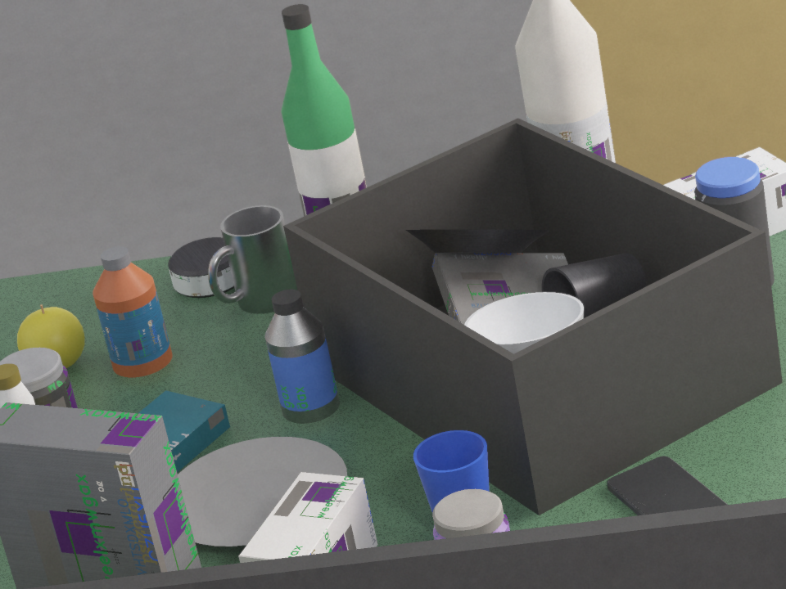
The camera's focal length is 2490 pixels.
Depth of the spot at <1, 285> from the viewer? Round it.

about 10 feet

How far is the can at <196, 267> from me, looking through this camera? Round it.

about 9 feet

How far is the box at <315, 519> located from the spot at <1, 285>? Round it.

about 3 feet

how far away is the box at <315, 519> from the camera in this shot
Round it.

about 7 feet

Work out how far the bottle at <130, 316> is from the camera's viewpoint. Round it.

about 9 feet

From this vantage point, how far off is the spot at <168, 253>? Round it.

about 16 feet

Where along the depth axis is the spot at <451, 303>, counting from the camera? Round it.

about 8 feet

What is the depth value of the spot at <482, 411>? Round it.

about 8 feet

